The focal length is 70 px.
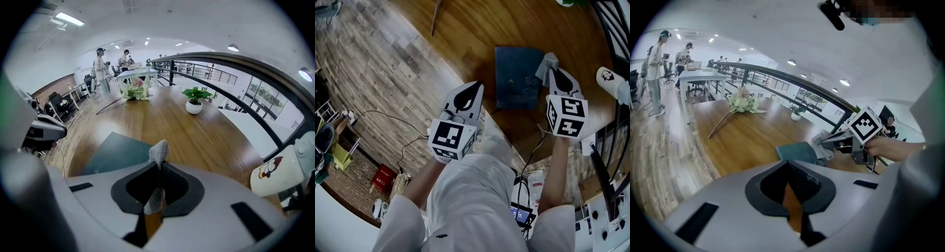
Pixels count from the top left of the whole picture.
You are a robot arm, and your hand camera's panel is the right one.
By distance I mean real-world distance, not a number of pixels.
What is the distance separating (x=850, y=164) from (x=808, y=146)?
0.930 feet

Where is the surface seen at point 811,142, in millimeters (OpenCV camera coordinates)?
(110, 80, 332)

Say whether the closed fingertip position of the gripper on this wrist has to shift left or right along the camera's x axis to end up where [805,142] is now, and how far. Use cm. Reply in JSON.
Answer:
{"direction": "right", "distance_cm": 6.8}

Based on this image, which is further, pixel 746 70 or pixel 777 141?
pixel 746 70

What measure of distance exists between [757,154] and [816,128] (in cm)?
42.9

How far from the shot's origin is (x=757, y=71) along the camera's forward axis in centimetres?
77.4

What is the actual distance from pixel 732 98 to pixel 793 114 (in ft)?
1.11

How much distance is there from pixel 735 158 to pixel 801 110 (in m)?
0.40

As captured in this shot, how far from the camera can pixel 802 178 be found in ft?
0.23

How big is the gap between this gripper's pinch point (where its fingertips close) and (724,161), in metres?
0.15

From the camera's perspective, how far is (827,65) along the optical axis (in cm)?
303.4

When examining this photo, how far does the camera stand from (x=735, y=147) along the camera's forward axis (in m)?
0.17

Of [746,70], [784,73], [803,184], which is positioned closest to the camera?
[803,184]

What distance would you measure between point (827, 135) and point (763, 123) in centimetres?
41.7

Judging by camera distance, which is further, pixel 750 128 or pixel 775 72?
pixel 775 72

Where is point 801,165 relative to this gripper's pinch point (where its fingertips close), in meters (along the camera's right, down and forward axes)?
(0.010, -0.002, -0.022)

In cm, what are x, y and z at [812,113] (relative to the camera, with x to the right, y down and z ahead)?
(24.5, -11.3, 68.3)

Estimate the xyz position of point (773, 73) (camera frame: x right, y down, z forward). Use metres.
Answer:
(-0.138, -0.551, 0.686)

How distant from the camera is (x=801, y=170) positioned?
0.07 m

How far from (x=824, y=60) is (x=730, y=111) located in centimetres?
471.8

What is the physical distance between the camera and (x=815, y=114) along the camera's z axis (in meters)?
0.67

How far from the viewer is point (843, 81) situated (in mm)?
2652

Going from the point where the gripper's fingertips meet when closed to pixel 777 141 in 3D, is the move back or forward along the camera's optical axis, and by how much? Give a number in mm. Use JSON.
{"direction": "forward", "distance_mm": 147}

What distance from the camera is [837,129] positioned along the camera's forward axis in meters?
0.62

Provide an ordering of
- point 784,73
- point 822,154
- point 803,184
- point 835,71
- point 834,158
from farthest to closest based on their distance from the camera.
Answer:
point 835,71 → point 784,73 → point 834,158 → point 822,154 → point 803,184

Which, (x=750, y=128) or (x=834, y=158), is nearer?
(x=750, y=128)

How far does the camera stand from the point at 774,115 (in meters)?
0.42
